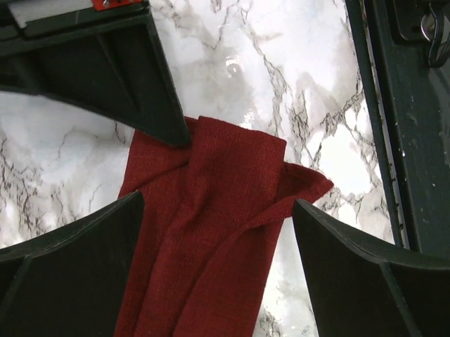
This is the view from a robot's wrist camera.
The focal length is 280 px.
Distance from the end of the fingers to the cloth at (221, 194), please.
approx. 2.5 cm
